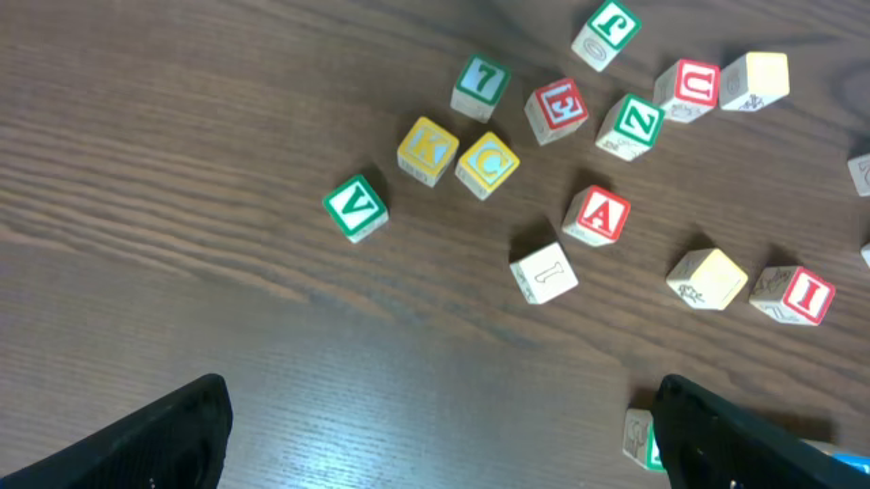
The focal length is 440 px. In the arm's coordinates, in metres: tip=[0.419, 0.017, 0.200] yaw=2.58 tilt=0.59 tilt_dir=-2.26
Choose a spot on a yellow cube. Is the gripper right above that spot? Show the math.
Yellow cube: pixel (487, 165)
Going straight down, the gripper lands at: (410, 335)
Offset right in the image ~ 0.047 m
Offset up in the image ~ 0.110 m
Image right, in the arm's axes = (cos(yaw), sin(yaw)) = (cos(2.58), sin(2.58)) = (-0.846, 0.533)
Image up, in the arm's axes = (-sin(yaw), cos(yaw)) = (-0.533, -0.846)
Move = offset right * image right + offset up * image up = 0.047 * (-0.846, 0.533) + 0.110 * (-0.533, -0.846) = (-0.098, -0.068) m
Goal = tip + move = (0.419, 0.017) + (-0.098, -0.068) = (0.321, -0.051) m
Length of the move = sqrt((-0.098)**2 + (-0.068)**2) = 0.119 m
Lined up (within 0.02 m)? 0.119 >= 0.02, so no
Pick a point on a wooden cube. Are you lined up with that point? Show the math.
Wooden cube: pixel (793, 296)
Going straight down, the gripper lands at: (410, 335)
Offset right in the image ~ 0.251 m
Offset up in the image ~ 0.028 m
Image right, in the arm's axes = (cos(yaw), sin(yaw)) = (cos(2.58), sin(2.58)) = (-0.846, 0.533)
Image up, in the arm's axes = (-sin(yaw), cos(yaw)) = (-0.533, -0.846)
Move = offset right * image right + offset up * image up = 0.251 * (-0.846, 0.533) + 0.028 * (-0.533, -0.846) = (-0.227, 0.110) m
Goal = tip + move = (0.419, 0.017) + (-0.227, 0.110) = (0.192, 0.127) m
Length of the move = sqrt((-0.227)**2 + 0.110**2) = 0.252 m
Lined up (within 0.02 m)? 0.252 >= 0.02, so no
